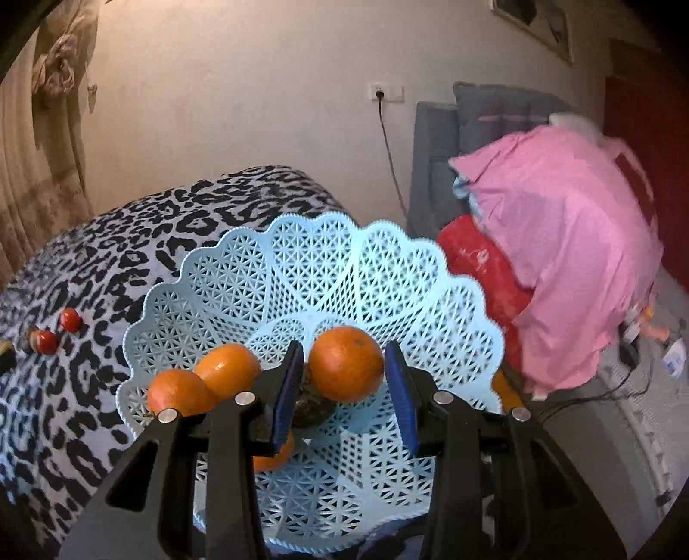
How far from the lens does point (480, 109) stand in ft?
2.930

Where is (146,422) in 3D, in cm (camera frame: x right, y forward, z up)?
(-9.7, 9.1, -6.9)

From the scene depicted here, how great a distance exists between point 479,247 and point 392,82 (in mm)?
859

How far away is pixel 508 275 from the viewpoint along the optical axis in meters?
0.827

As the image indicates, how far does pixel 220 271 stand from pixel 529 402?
1.018 metres

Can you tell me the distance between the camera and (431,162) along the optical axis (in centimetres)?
112.7

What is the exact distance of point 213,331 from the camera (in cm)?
17.5

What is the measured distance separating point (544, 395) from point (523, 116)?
1.335 meters

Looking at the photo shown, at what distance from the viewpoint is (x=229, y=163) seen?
1.010 m

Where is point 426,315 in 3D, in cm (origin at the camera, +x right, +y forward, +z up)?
(5.7, 17.2, -2.2)

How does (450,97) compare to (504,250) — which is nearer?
(504,250)

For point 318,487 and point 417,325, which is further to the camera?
point 417,325

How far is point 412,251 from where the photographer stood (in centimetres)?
18.7

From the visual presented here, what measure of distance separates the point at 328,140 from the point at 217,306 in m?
1.112

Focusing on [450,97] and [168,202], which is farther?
[450,97]

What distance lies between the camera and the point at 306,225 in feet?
0.691

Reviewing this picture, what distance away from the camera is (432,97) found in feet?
3.455

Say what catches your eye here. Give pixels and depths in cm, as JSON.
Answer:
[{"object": "basket", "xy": [302, 268], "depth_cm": 21.4}, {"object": "dark fruit", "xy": [312, 407], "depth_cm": 12.7}, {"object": "orange", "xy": [346, 363], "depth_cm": 10.6}]
